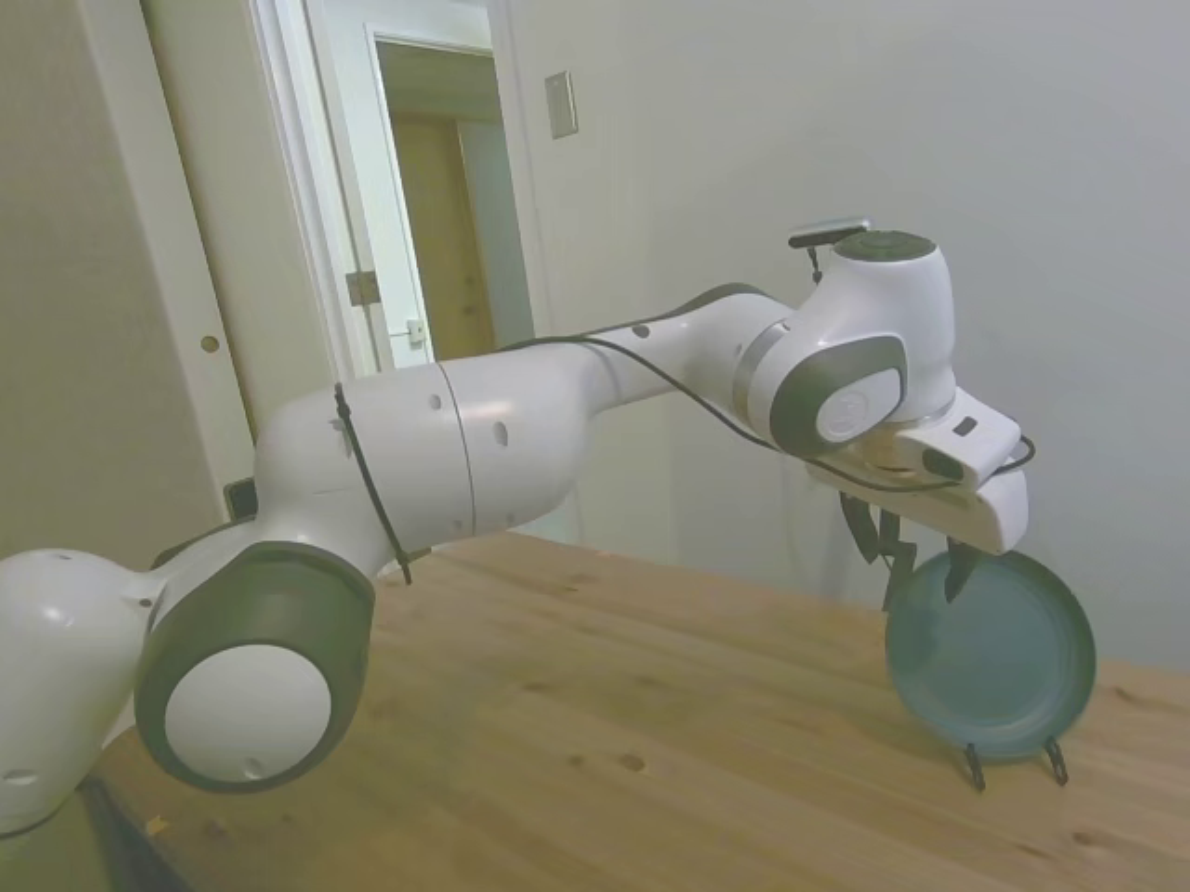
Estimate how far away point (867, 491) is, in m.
0.65
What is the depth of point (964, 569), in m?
0.63
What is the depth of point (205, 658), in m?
0.32
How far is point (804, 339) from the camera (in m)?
0.49
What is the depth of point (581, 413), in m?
0.44
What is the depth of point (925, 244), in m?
0.49
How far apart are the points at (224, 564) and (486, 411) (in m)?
0.15
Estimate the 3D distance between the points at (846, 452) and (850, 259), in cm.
20.7
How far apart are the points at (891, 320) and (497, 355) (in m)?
0.27
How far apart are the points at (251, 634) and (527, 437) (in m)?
0.17
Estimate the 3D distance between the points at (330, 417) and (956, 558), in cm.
52.0
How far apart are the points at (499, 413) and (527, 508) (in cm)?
6.0
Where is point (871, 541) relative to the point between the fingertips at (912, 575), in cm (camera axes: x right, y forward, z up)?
-3.4, 1.4, 3.0
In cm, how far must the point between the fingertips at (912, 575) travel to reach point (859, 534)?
6.1
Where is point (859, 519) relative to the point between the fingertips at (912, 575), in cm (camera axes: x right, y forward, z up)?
-5.1, -0.3, 5.4
